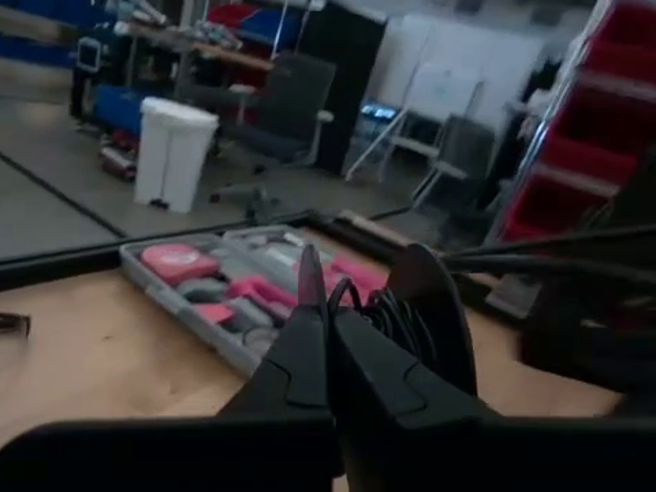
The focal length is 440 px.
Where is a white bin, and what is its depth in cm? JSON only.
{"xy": [179, 127], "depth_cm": 250.8}
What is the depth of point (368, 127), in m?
4.664
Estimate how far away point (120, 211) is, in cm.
254.1
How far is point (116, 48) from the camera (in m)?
3.433
